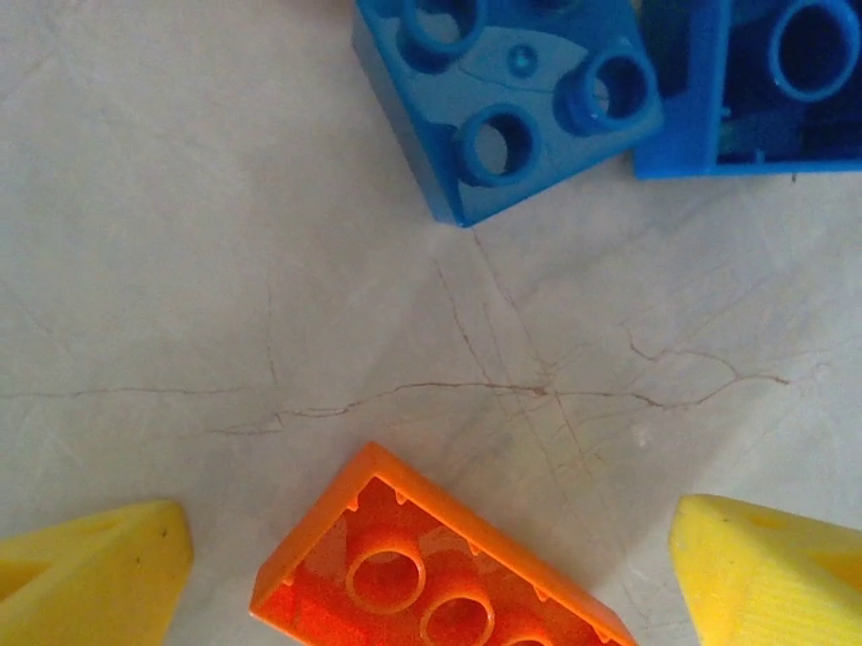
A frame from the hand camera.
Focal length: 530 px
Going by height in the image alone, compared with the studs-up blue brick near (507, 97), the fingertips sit lower.
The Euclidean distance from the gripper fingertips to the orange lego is 0.9 cm.
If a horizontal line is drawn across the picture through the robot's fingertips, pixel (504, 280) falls above it.
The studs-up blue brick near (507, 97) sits 7.0 cm from the gripper's fingertips.
